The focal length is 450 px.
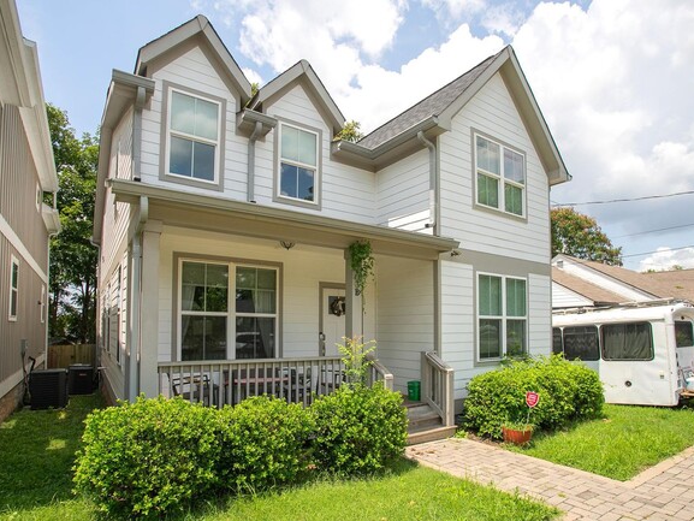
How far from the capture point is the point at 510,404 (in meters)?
7.51

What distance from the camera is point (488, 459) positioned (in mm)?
6466

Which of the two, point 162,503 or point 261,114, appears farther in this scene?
point 261,114

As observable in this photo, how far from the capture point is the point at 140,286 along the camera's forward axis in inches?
222

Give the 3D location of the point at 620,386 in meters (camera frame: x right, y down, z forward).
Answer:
(6.70, 3.10, 10.94)

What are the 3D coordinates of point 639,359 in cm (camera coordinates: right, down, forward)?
(695, 234, 1059)

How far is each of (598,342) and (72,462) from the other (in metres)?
11.6

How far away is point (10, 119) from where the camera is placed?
28.4ft

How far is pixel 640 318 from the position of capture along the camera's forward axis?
34.8 feet

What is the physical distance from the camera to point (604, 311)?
1201cm

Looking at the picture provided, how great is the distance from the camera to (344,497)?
15.3 feet

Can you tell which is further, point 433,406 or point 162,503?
point 433,406

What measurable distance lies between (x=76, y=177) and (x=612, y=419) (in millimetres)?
26490

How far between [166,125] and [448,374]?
6.51 metres

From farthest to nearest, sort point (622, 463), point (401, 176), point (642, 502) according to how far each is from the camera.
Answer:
point (401, 176) → point (622, 463) → point (642, 502)

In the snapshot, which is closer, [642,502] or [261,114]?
[642,502]

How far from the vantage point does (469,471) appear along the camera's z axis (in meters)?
5.90

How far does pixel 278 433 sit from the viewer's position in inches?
194

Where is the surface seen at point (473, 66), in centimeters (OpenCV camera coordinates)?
(304, -467, 1075)

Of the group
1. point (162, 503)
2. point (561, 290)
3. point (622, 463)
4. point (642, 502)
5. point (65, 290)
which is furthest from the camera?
point (65, 290)

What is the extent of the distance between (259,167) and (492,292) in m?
5.53

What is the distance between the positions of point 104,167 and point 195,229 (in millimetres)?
7153

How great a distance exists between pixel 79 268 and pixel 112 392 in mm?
17515
